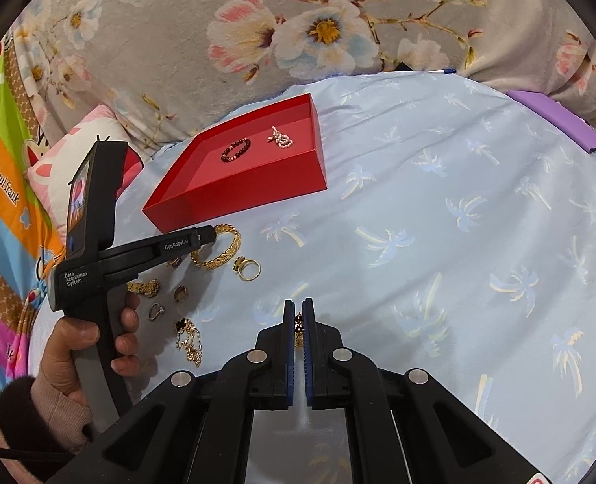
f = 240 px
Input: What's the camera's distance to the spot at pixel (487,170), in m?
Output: 0.201m.
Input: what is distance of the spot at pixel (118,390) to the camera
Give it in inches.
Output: 4.6in.
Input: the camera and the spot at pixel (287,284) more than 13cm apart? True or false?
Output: True.
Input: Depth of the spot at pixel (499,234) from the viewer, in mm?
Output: 150mm.
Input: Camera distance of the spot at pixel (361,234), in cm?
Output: 20.1cm.
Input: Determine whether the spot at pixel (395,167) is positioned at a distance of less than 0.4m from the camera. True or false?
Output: True.
